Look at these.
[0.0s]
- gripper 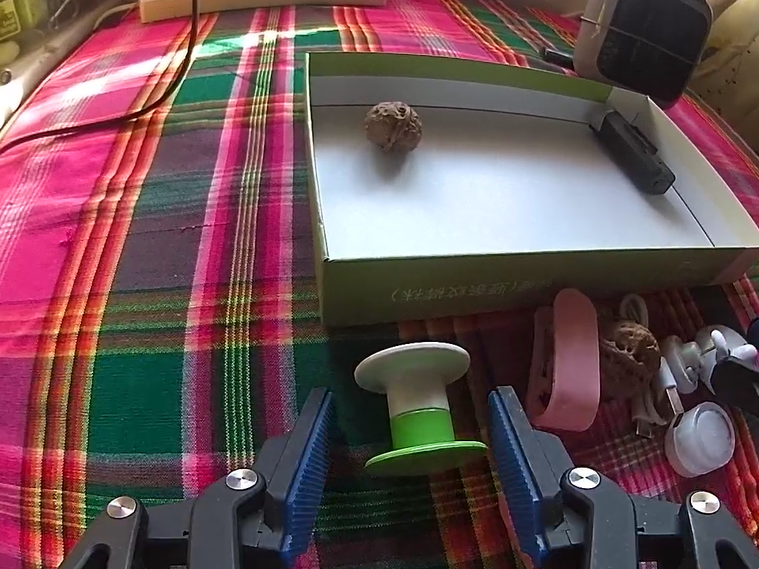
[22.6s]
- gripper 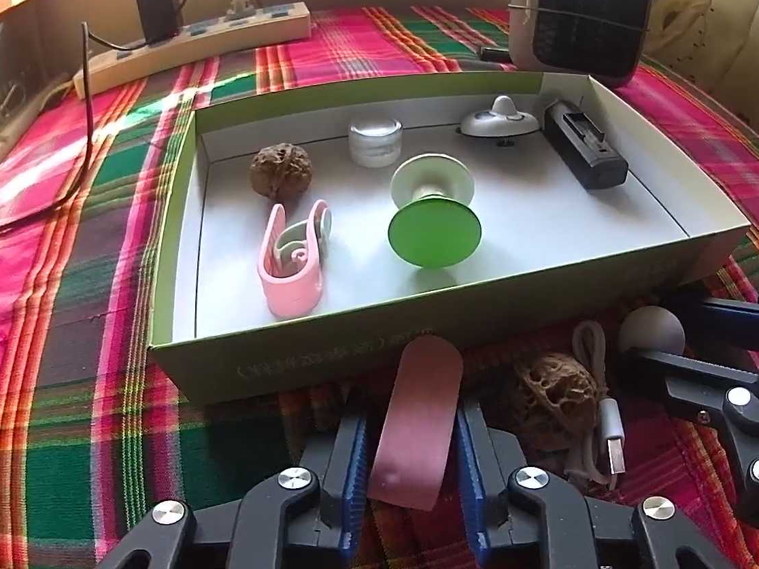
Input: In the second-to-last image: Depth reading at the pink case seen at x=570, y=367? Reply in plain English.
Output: Relative to the camera, the pink case seen at x=570, y=367 sits at a depth of 12.4 centimeters.
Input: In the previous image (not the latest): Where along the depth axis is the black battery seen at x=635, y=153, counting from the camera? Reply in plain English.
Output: The estimated depth of the black battery seen at x=635, y=153 from the camera is 22.3 centimeters.
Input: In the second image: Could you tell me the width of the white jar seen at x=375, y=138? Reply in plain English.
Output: Edge to edge, the white jar seen at x=375, y=138 spans 2.6 centimeters.
